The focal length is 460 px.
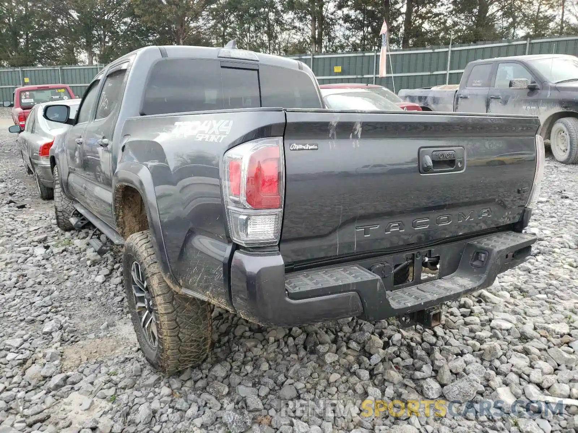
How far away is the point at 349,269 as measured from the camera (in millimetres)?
2139

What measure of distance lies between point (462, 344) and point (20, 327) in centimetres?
308

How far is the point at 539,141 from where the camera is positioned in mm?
2764

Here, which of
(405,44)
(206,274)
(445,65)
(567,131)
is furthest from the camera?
(405,44)

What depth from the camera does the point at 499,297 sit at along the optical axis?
3.58 metres

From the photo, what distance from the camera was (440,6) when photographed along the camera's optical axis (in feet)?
82.9

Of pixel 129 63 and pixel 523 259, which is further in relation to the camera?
pixel 129 63

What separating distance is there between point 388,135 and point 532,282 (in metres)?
2.47

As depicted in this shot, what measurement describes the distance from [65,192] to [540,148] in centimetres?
450

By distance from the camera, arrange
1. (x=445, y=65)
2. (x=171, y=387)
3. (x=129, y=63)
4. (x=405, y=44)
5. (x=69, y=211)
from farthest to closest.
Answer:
1. (x=405, y=44)
2. (x=445, y=65)
3. (x=69, y=211)
4. (x=129, y=63)
5. (x=171, y=387)

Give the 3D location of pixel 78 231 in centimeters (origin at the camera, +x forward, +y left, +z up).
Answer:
(548, 252, -18)

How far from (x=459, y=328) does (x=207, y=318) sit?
5.67 feet

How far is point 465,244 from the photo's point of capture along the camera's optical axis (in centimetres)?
258

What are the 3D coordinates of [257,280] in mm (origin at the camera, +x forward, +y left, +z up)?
(1862, 129, -260)

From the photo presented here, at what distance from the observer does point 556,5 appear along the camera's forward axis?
82.6ft

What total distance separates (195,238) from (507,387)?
1.88 meters

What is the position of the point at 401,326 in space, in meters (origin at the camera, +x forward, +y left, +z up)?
(2.53, -0.62, -0.61)

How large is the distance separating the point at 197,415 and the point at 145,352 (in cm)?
59

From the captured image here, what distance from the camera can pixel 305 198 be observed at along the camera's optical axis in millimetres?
1968

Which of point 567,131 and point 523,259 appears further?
point 567,131

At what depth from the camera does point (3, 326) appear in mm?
3320

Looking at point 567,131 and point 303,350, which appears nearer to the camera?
point 303,350

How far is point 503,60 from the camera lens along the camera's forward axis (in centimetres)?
863
